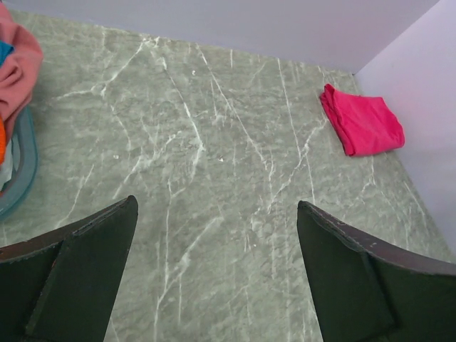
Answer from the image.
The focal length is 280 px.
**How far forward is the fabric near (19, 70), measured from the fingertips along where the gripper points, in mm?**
185 mm

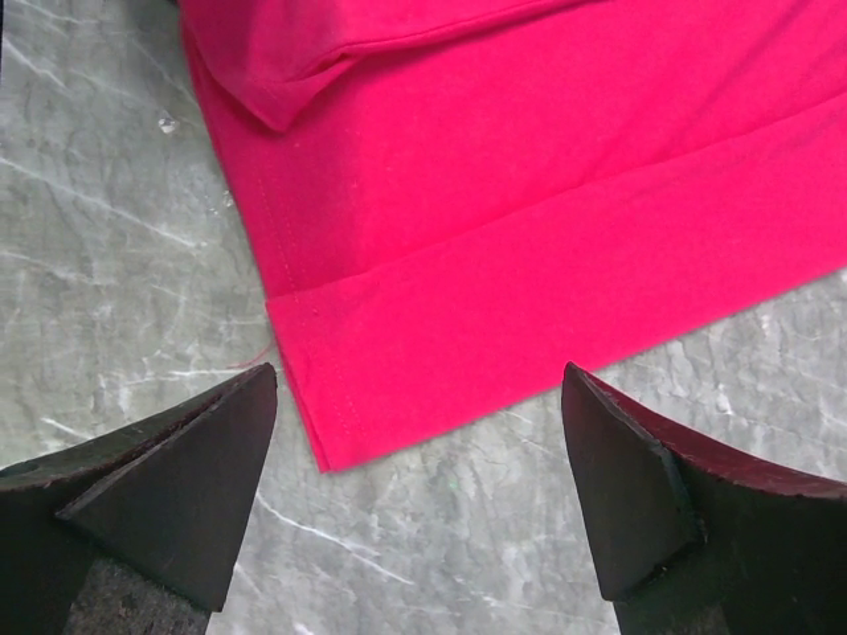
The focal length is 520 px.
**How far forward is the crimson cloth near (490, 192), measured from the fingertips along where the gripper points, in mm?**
127 mm

